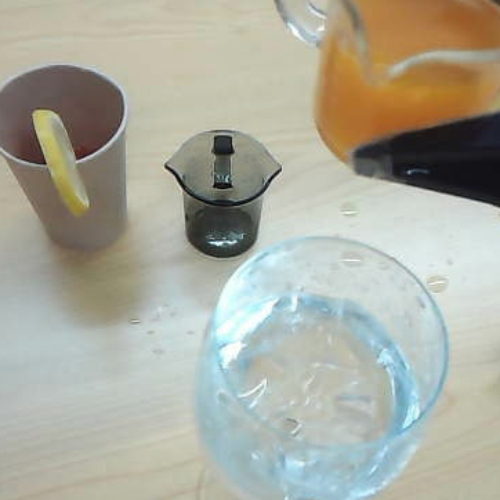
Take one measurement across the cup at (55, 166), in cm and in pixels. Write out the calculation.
Real size ≈ 10.5 cm
Opposite edges: (55, 65), (55, 242)
Apparent size = 242 - 65 = 177 px
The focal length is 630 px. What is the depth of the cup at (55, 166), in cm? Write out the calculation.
Distance from the camera = focal length × real size / apparent size = 630 × 10.5 / 177 = 37.4 cm
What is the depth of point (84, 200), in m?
0.317
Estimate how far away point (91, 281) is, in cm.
39.8
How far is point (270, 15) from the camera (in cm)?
54.0
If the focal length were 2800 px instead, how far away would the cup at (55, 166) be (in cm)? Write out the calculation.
Distance from the camera = focal length × real size / apparent size = 2800 × 10.5 / 177 = 166.1 cm
